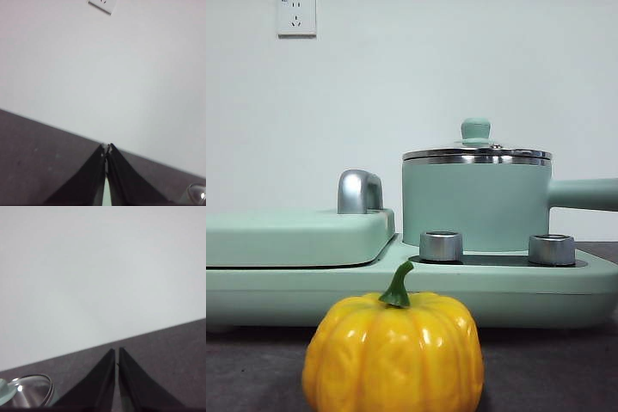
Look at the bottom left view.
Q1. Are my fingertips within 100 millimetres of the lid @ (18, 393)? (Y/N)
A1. N.

